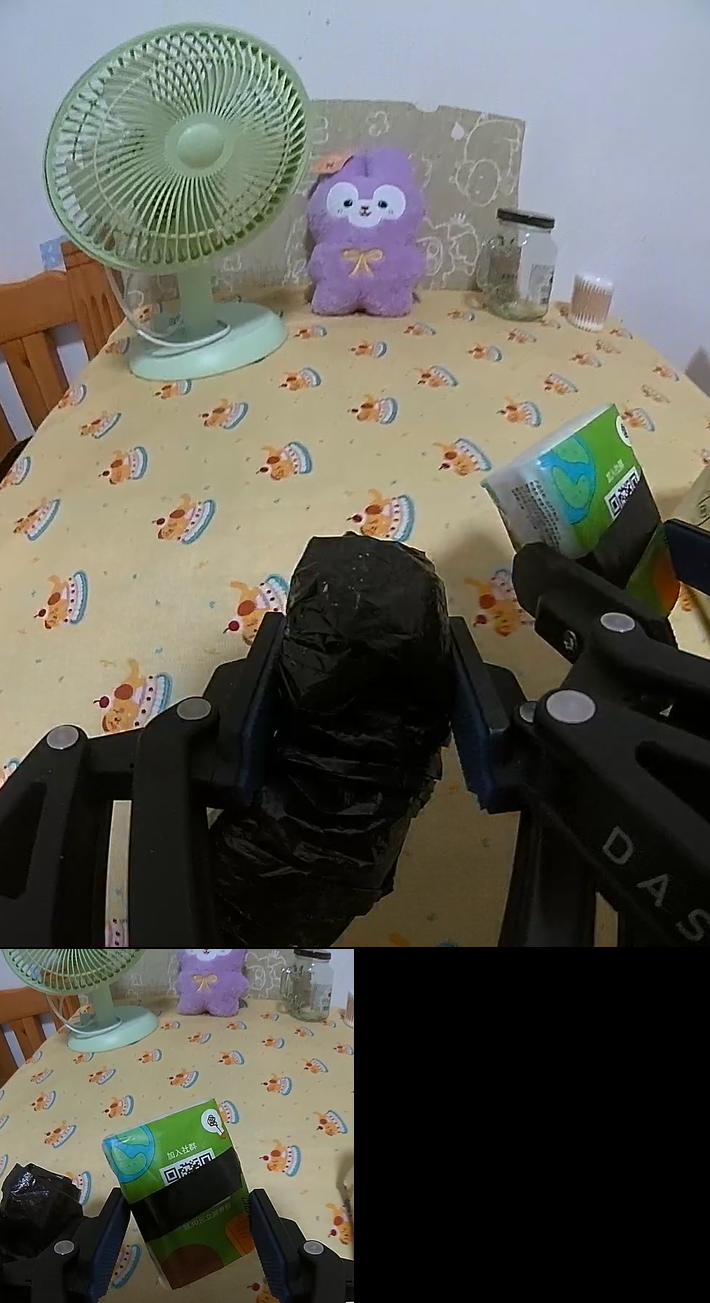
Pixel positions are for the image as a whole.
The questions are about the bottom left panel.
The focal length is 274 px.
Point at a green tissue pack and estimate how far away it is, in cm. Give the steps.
Location: (186, 1188)
Edge pixels: (133, 1216), (242, 1172)
Apparent size = sqrt((242 - 133)**2 + (1216 - 1172)**2) = 118 px
Physical size ~ 4.9 cm
Depth = focal length * physical size / apparent size = 274 * 4.9 / 118 = 11.4 cm
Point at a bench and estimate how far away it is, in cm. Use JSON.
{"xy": [279, 1069], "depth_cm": 33.9}
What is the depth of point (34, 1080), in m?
0.377
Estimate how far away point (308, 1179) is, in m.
0.215
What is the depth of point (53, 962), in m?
0.274
